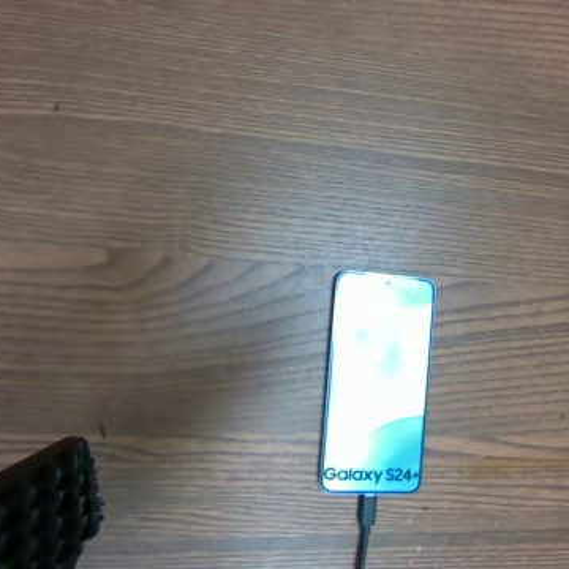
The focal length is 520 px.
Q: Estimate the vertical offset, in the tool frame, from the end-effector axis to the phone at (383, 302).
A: Down 4.1 inches
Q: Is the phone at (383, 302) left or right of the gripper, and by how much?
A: Right 1.1 inches
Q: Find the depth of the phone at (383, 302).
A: 14.7 inches
